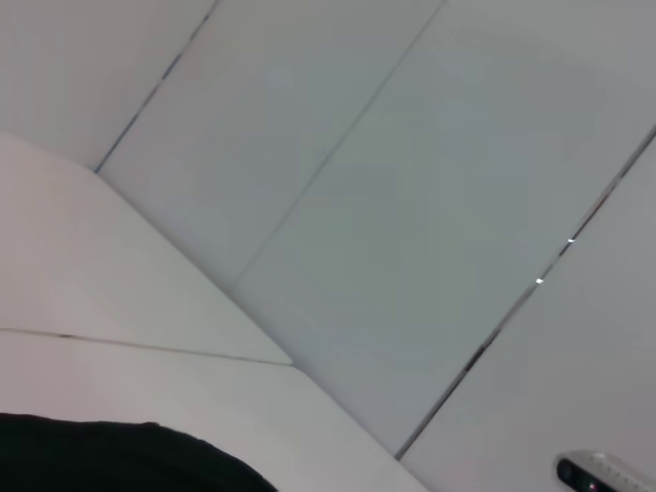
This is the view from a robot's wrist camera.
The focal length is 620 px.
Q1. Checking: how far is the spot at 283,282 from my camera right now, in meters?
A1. 1.006 meters

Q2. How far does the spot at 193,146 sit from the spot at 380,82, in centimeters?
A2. 35.0 centimeters

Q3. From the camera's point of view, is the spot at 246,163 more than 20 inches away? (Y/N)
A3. Y

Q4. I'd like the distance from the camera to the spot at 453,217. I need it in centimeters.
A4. 92.7 centimeters

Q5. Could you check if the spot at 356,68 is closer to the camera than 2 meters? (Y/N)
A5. Y

